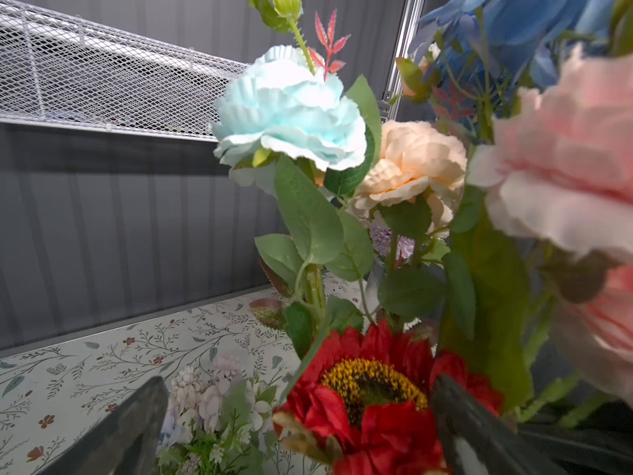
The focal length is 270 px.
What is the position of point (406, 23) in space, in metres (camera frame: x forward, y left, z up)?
(0.683, -0.220, 0.499)

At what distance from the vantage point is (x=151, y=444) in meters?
0.081

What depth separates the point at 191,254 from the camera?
0.572 metres

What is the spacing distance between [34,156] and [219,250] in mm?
342

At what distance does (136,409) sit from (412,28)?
2.811ft

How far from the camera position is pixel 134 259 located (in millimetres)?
502

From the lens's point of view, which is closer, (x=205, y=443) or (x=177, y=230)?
(x=205, y=443)

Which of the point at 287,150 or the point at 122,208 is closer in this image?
the point at 287,150

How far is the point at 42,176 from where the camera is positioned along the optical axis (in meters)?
0.377

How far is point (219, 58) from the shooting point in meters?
0.442

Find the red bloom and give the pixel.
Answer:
(365,416)

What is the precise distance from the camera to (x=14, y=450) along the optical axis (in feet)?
0.980

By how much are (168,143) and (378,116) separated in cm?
46.6

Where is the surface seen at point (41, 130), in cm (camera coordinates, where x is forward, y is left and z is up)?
(35.9, 40.4, 14.6)

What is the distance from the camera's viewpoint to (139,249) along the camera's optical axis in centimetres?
50.1

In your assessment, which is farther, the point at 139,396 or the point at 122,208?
the point at 122,208

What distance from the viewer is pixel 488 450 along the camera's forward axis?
0.070 metres

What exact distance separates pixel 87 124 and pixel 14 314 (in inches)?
14.41
